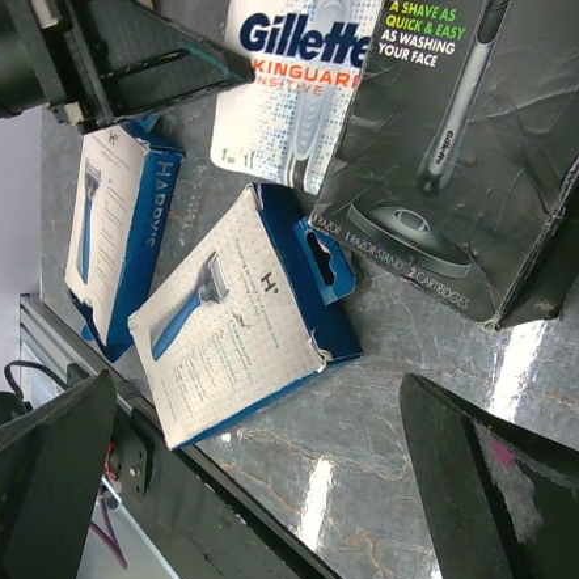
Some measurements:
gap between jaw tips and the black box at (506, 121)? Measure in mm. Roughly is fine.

My estimate: 120 mm.

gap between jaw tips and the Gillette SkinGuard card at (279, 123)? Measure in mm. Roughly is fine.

My estimate: 183 mm.

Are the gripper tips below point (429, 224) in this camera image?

Yes.

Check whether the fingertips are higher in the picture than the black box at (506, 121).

No.

